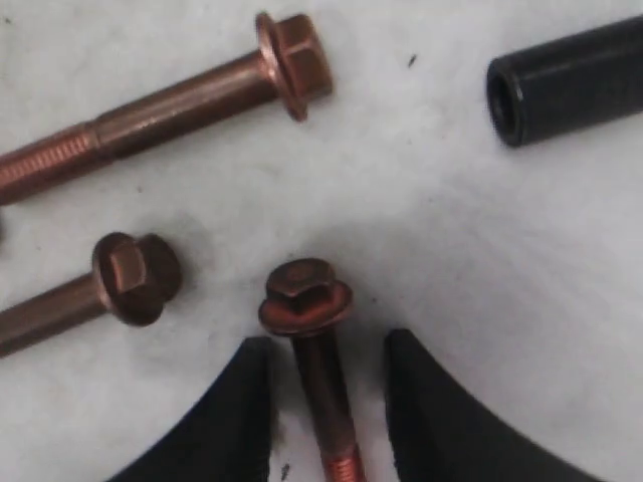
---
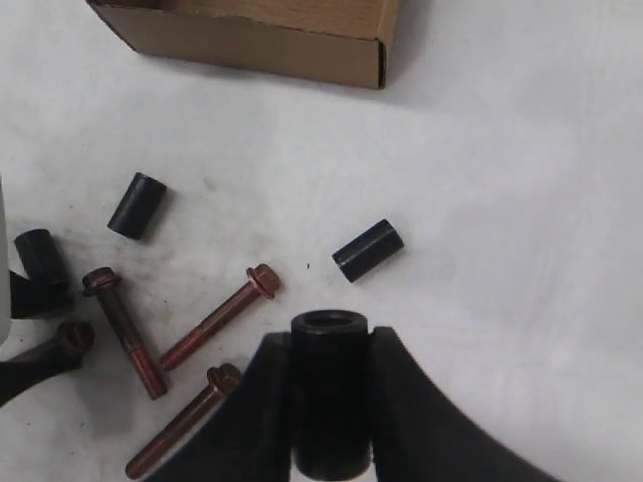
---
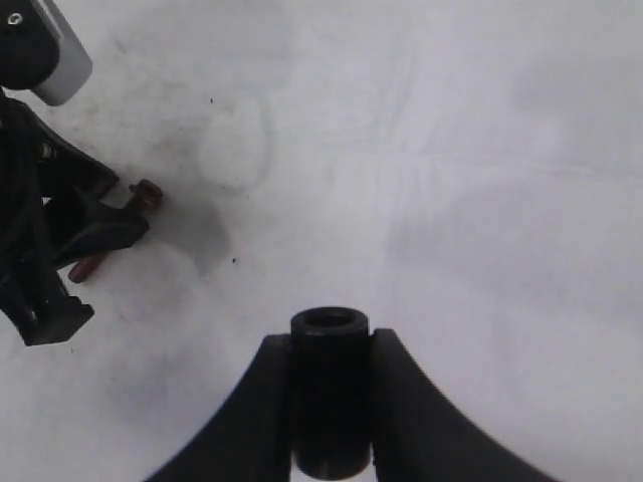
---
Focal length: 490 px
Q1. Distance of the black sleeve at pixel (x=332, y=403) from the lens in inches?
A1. 4.0

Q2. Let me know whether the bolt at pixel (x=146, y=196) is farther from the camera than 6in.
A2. yes

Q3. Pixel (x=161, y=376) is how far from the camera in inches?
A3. 10.9

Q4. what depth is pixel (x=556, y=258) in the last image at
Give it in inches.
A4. 10.4

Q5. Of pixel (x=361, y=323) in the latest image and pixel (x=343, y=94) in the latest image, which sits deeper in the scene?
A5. pixel (x=343, y=94) in the latest image

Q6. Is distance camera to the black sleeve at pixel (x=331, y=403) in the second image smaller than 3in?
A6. no

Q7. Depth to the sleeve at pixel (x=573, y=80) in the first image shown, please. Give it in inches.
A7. 3.4

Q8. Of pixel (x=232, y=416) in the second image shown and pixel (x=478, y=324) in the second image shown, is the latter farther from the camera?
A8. yes

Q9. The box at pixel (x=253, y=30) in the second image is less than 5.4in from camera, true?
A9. no

